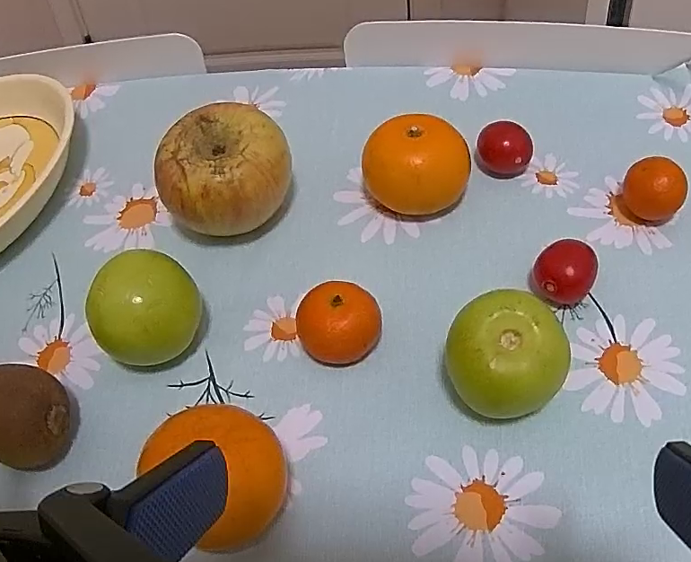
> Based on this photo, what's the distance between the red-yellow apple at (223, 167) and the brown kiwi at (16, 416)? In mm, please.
156 millimeters
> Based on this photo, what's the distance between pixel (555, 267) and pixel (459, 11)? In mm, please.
1166 millimeters
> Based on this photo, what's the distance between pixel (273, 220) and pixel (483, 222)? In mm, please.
117 millimeters
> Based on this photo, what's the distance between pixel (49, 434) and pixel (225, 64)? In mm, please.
1345 millimeters
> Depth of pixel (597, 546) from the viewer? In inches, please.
9.6 inches
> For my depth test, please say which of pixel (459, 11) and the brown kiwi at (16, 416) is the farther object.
Pixel (459, 11)
